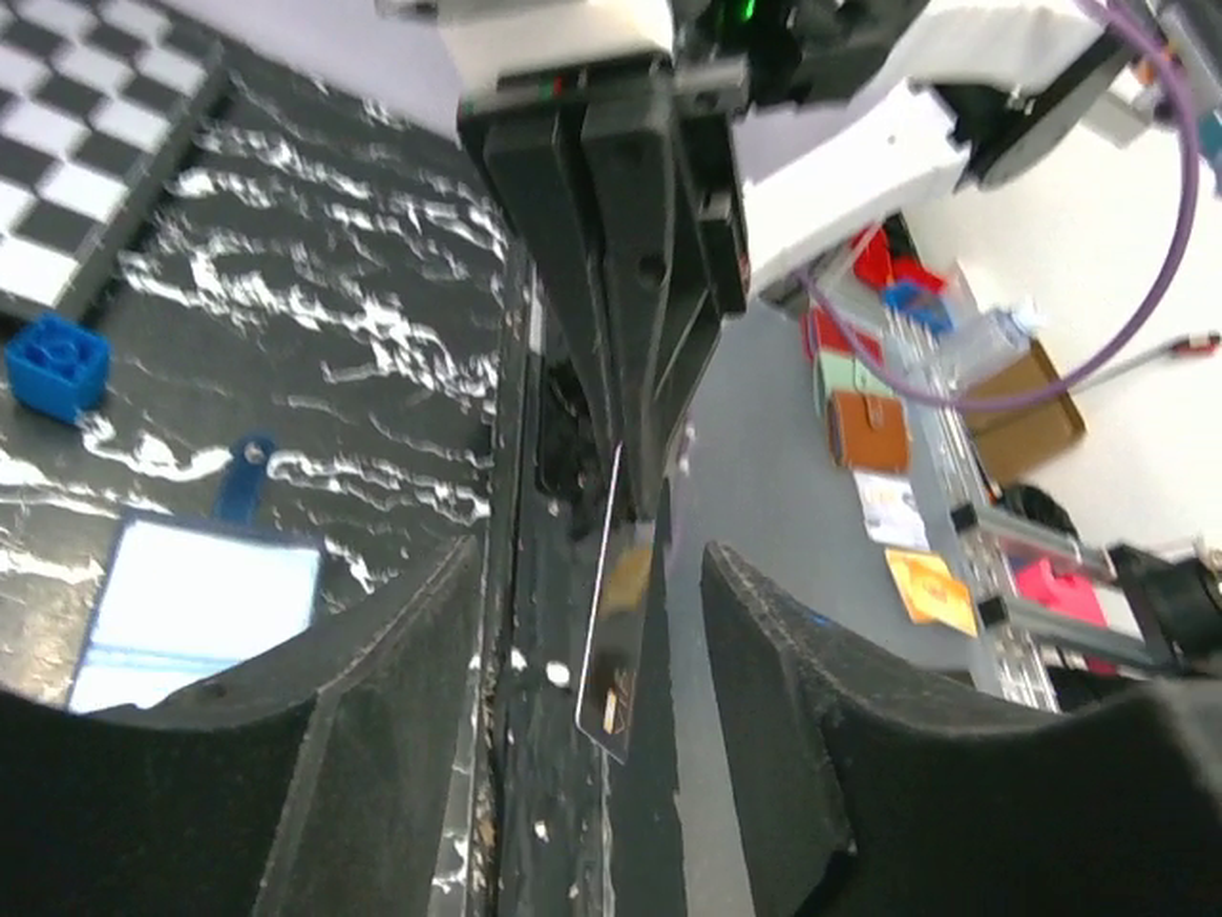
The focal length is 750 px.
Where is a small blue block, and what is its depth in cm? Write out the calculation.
Location: (58, 362)
Opposite edges: (38, 409), (74, 323)
Apparent size = sqrt((74 - 38)**2 + (409 - 323)**2) = 93 px
True size ~ 4.9 cm
Depth = focal length * true size / apparent size = 750 * 4.9 / 93 = 39.5 cm
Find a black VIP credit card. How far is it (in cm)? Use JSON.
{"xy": [625, 554], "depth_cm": 23.1}
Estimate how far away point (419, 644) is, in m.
0.097
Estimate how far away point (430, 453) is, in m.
0.506
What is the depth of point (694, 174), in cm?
22.4
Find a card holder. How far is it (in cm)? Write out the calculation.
Location: (867, 430)
Opposite edges: (868, 394), (868, 469)
Apparent size = 469 - 394 = 75 px
True size ~ 7.8 cm
Depth = focal length * true size / apparent size = 750 * 7.8 / 75 = 78.0 cm
